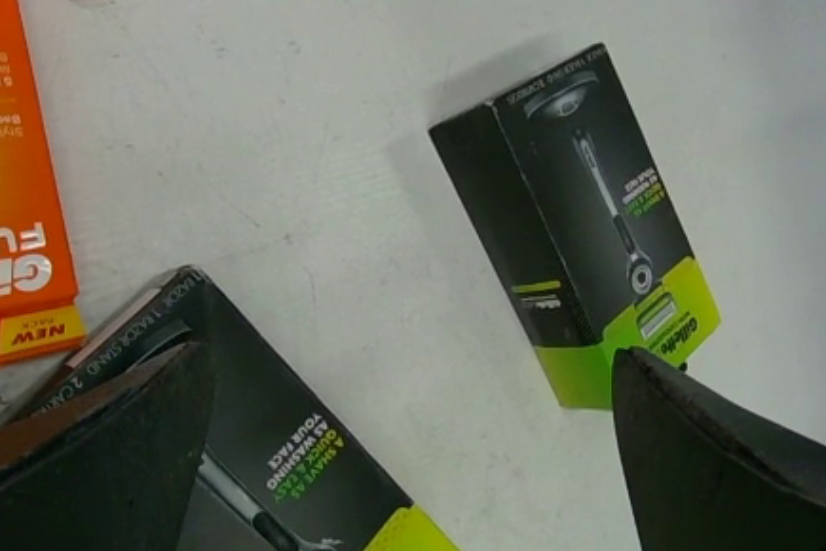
Input: To blur out the black-and-lime pack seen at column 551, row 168 for privacy, which half of the image can stay sharp, left or right?
Output: left
Input: Going to the black-and-lime pack and then back again, does the gripper move rightward first, in the camera's view?
Output: yes
